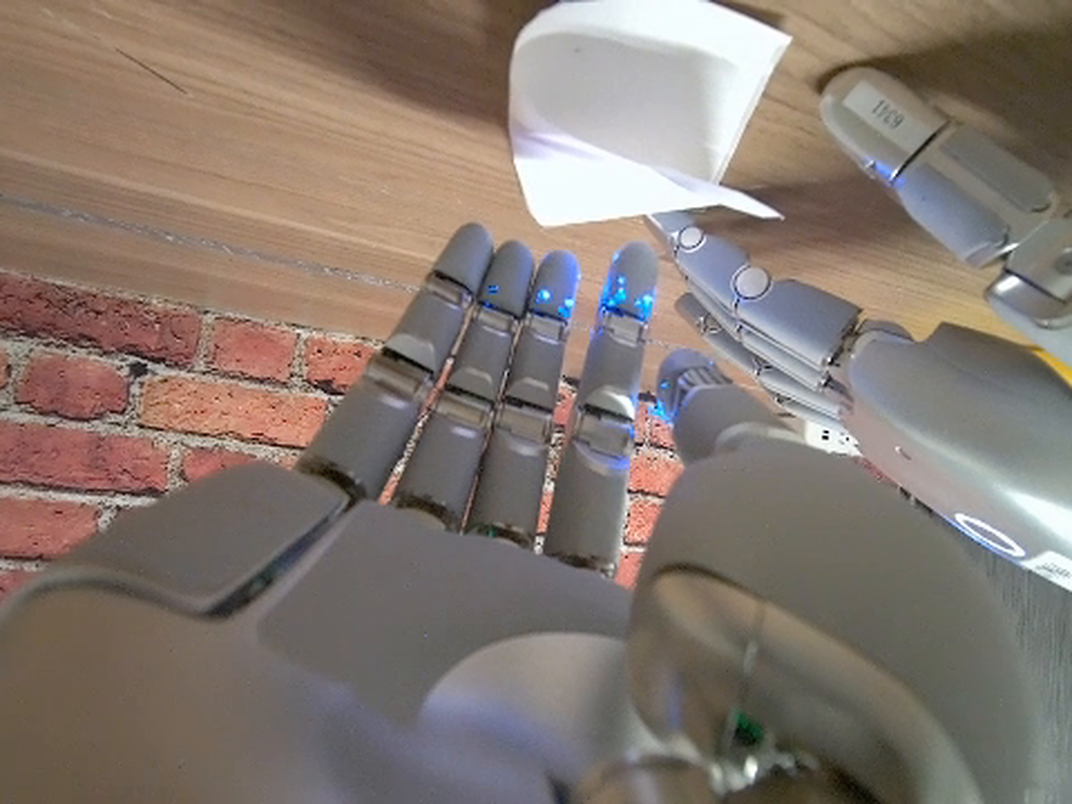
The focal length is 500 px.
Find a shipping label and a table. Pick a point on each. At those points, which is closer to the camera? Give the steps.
Shipping label: at (639, 97), depth ~ 15.1 cm
Table: at (157, 112), depth ~ 19.3 cm
Depths: 15.1 < 19.3
Answer: shipping label
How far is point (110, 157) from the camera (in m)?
0.236
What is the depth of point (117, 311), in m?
0.534
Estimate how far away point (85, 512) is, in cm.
51.9
